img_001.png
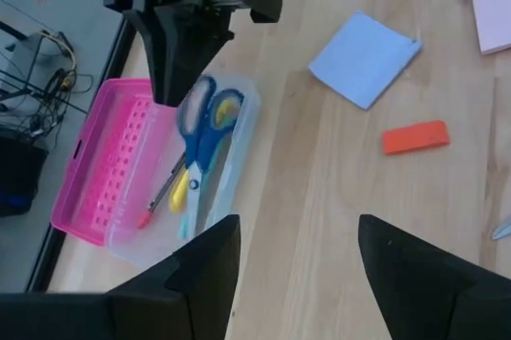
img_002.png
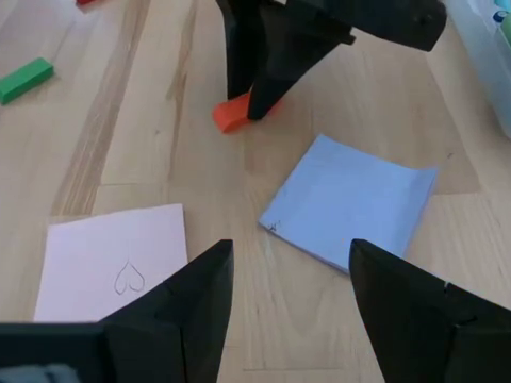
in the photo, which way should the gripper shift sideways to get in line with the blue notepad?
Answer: right
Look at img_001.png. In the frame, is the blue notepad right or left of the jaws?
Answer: right
